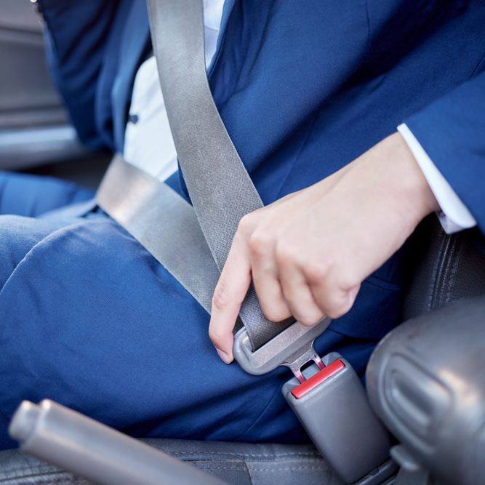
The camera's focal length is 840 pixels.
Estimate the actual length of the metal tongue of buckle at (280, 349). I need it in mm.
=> 79 millimetres
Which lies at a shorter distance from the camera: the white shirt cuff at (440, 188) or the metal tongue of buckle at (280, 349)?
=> The white shirt cuff
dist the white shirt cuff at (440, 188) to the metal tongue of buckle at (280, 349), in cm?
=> 19.2 centimetres
